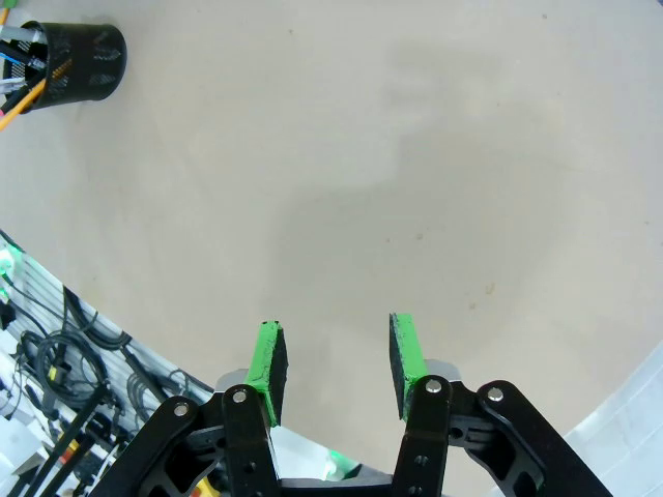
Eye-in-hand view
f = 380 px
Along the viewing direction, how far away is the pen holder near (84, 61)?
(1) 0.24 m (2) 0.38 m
1
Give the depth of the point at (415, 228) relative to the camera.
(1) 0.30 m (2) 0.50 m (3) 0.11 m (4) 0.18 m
1
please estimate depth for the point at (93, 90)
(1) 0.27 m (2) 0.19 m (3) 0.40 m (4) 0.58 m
1
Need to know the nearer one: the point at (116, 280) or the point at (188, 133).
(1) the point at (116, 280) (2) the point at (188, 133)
2
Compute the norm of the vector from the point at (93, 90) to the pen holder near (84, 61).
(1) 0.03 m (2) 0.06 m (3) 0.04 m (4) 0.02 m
3
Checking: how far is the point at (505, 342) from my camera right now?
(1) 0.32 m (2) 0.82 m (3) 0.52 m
1
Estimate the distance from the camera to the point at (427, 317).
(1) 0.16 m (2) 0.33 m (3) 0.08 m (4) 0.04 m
2
